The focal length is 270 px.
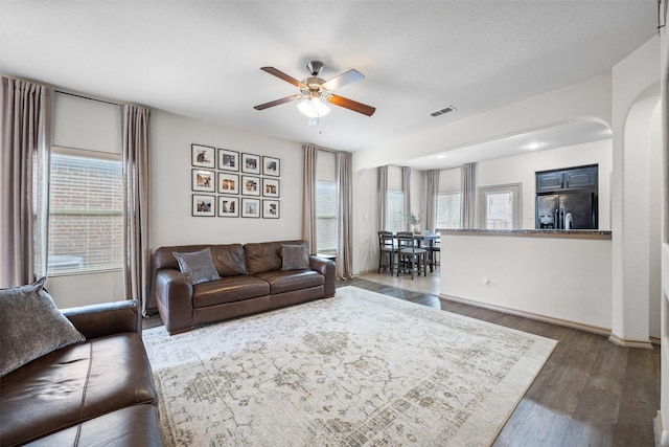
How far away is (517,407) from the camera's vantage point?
5.54ft

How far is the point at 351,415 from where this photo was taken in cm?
161

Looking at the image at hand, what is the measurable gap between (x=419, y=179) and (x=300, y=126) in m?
4.82

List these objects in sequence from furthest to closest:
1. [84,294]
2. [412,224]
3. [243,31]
[412,224]
[84,294]
[243,31]

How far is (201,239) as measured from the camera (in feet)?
13.2

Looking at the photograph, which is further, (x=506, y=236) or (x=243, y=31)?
(x=506, y=236)

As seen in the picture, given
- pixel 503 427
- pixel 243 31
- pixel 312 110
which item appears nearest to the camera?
pixel 503 427

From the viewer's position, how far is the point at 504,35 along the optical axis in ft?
6.95

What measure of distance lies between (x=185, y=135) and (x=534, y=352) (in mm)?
4870

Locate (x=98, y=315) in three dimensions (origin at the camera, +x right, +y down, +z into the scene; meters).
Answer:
(-1.57, 0.61, 1.77)

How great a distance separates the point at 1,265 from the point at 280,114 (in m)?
3.37

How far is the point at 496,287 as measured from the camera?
3607 millimetres

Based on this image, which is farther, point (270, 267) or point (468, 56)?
point (270, 267)

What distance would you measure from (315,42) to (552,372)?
326 cm

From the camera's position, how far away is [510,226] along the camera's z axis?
6312 millimetres

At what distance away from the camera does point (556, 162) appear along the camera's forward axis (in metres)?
5.55

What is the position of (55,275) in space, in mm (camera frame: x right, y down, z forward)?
(-3125, 586, 2975)

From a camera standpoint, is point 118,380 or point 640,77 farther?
point 640,77

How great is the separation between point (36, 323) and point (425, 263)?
5.84 meters

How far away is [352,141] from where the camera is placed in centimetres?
499

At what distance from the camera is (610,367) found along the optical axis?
84.0 inches

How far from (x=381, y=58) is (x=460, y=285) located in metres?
3.25

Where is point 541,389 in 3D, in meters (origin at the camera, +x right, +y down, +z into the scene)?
(1.46, 1.17, 1.87)
